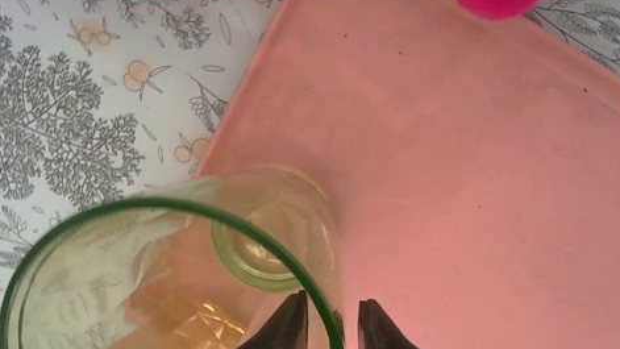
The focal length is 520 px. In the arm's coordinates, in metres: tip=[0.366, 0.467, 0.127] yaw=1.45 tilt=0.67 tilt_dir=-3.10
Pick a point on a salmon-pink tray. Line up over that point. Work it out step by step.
Salmon-pink tray: at (507, 191)
Going straight down, the gripper lands at: (364, 236)
Gap right in the image ≈ 0.067 m
Gap up in the image ≈ 0.023 m
Image right, in the arm's axes = (cos(yaw), sin(yaw)) = (cos(1.45), sin(1.45)) = (0.121, 0.993)
Image up, in the arm's axes = (-sin(yaw), cos(yaw)) = (-0.993, 0.121)
Move = gap right · image right + gap up · image up = 0.067 · (0.121, 0.993) + 0.023 · (-0.993, 0.121) = (-0.015, 0.069) m
Target = tip + move = (0.366, 0.467) + (-0.015, 0.069) = (0.351, 0.536) m
Length of the move = √((-0.015)² + 0.069²) = 0.071 m
Lined up already (within 0.02 m)? 0.071 ≥ 0.02, so no
